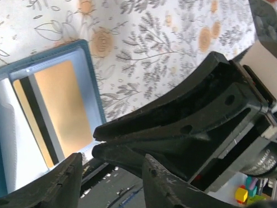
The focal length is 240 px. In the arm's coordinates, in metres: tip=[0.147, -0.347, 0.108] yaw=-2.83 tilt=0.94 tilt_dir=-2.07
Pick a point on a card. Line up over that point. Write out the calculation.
Card: pixel (63, 108)
Spot straight below the gripper: (42, 130)
Gap right in the image: about 0.023 m
Gap up in the image: about 0.015 m
Image right, in the arm's axes = (cos(yaw), sin(yaw)) = (cos(-2.83), sin(-2.83)) = (-0.952, -0.307)
Image up, in the arm's axes = (-sin(yaw), cos(yaw)) = (0.307, -0.952)
Move = gap right * image right + gap up * image up = 0.023 * (-0.952, -0.307) + 0.015 * (0.307, -0.952) = (-0.017, -0.021) m
Target = tip + move = (0.147, -0.347) + (-0.017, -0.021) = (0.130, -0.368) m
Distance to move = sqrt((-0.017)^2 + (-0.021)^2) = 0.027 m
Lined up before moving (within 0.02 m)? 0.027 >= 0.02, so no
